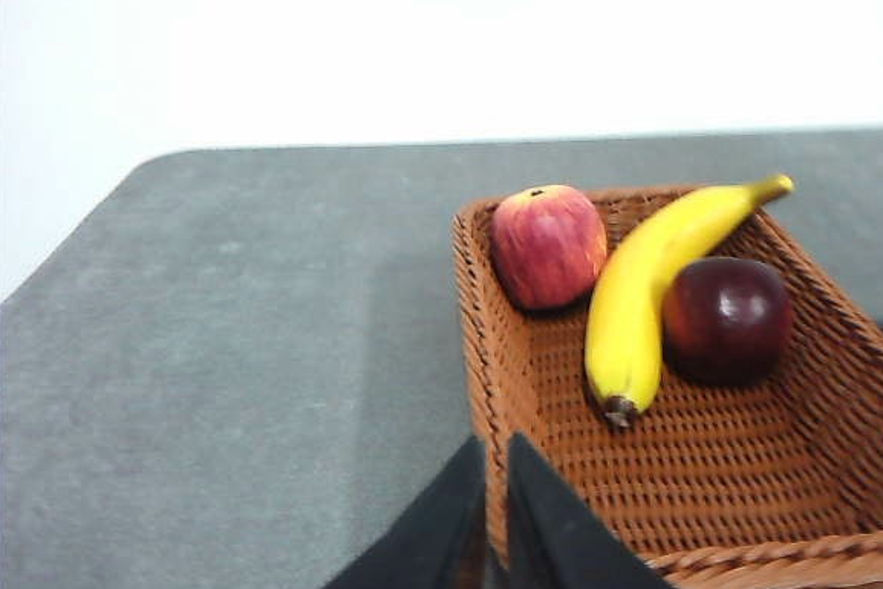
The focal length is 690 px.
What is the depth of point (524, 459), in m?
0.110
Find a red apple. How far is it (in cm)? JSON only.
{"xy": [548, 242], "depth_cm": 39.6}
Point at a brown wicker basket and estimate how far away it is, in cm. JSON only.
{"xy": [761, 487], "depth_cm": 31.7}
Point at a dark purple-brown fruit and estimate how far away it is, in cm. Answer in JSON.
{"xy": [726, 318], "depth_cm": 34.5}
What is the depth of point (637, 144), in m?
0.721
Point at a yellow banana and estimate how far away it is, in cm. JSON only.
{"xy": [646, 296], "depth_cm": 38.0}
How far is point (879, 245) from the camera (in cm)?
53.4
